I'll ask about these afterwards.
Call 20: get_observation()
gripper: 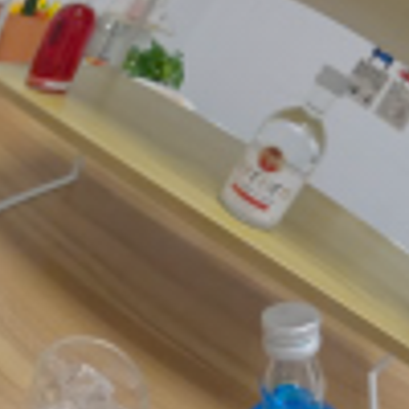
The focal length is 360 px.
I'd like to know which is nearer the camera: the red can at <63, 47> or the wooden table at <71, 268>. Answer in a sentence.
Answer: Between the red can at <63, 47> and the wooden table at <71, 268>, the lens is nearest to the red can.
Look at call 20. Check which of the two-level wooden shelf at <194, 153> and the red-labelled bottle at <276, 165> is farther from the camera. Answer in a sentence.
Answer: In terms of distance to the camera, between the two-level wooden shelf at <194, 153> and the red-labelled bottle at <276, 165> the larger belongs to the two-level wooden shelf.
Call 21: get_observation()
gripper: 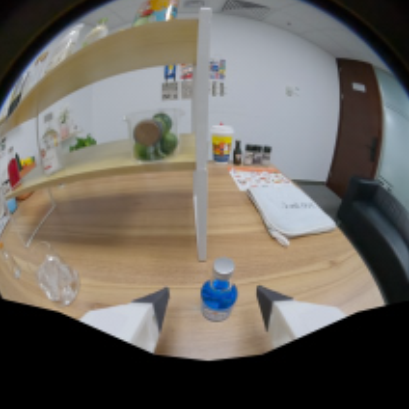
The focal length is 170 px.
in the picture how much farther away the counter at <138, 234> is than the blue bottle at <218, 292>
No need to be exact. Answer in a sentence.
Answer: The camera's distance to the counter at <138, 234> is greater than its distance to the blue bottle at <218, 292> by 15 cm.
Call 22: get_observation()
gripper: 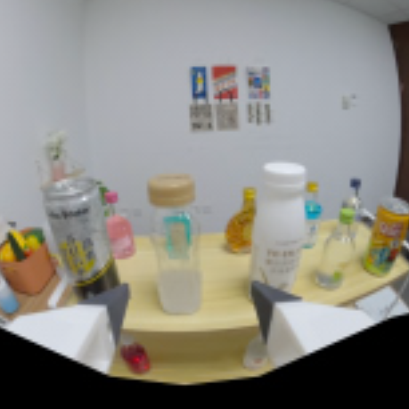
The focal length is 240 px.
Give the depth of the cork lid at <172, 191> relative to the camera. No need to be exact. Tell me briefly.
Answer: The depth of the cork lid at <172, 191> is 18 cm.
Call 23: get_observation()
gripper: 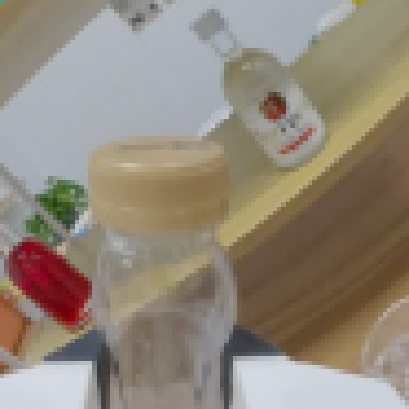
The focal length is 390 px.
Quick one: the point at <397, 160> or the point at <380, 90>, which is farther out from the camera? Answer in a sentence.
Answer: Of the point at <380, 90> and the point at <397, 160>, the one farther from the camera is the point at <397, 160>.
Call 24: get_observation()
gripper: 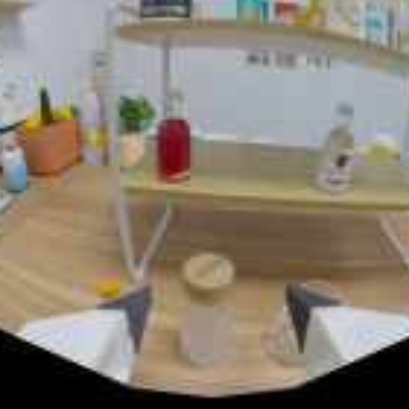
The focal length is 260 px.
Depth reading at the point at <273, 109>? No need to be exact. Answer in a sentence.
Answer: From the viewpoint of this photo, the point at <273, 109> is 191 cm away.
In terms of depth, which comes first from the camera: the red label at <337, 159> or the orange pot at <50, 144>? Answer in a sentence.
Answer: The red label at <337, 159> and the orange pot at <50, 144> differ in depth, and the closer of them is the red label.
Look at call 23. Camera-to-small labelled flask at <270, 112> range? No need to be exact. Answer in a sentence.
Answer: Looking through the camera, the small labelled flask at <270, 112> is about 20 cm away.
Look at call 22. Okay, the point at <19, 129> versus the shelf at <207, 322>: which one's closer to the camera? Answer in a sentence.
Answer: Comparing how far the point at <19, 129> and the shelf at <207, 322> are from the camera, the nearer is the shelf at <207, 322>.
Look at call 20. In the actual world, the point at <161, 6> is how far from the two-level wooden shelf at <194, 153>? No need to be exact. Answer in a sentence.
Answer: The Euclidean distance from the point at <161, 6> to the two-level wooden shelf at <194, 153> measures 149 cm.
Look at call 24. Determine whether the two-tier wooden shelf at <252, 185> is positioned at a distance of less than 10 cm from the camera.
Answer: No.
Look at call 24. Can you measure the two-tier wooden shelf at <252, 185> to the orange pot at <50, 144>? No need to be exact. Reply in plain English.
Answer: Straight-line distance, the two-tier wooden shelf at <252, 185> to the orange pot at <50, 144>: 60 cm.
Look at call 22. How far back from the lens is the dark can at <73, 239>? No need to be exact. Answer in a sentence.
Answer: From the lens, the dark can at <73, 239> is about 18 cm away.
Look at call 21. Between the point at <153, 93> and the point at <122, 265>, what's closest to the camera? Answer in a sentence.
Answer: In the depth comparison of the point at <153, 93> and the point at <122, 265>, the closer one is the point at <122, 265>.
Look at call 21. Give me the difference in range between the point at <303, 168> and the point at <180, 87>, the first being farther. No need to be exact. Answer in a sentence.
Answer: Measured from the camera, the point at <303, 168> sits behind the point at <180, 87> by 68 cm.
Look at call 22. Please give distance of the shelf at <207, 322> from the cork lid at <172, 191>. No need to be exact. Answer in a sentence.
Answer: The actual distance between the shelf at <207, 322> and the cork lid at <172, 191> is close to 14 cm.
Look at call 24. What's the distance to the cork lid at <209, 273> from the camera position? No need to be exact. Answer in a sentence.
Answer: Seen from the camera, the cork lid at <209, 273> lies at a depth of 18 cm.
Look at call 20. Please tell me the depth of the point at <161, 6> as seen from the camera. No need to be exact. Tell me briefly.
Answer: The point at <161, 6> sits 145 cm from the camera.
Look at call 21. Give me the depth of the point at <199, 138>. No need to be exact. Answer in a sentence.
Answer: The point at <199, 138> appears at a camera distance of 15 cm.
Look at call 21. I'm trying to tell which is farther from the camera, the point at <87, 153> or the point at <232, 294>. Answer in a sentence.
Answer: Between the point at <87, 153> and the point at <232, 294>, the object deeper in the scene is the point at <87, 153>.
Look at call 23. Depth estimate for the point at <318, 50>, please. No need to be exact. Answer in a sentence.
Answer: Seen from the camera, the point at <318, 50> lies at a depth of 34 cm.
